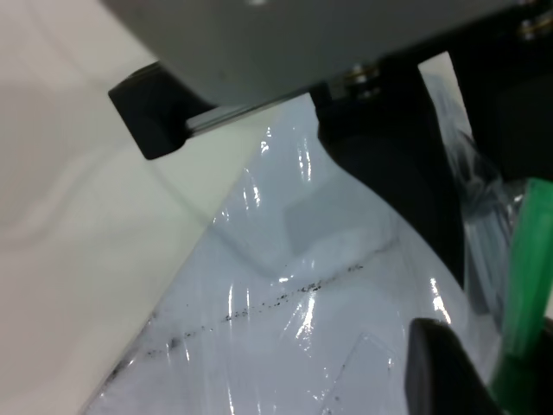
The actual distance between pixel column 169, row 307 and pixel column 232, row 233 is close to 5.5 centimeters.
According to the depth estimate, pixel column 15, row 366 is 31.3 centimeters from the camera.
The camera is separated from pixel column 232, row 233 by 30.0 centimeters.
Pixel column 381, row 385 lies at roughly 25.9 centimeters from the camera.
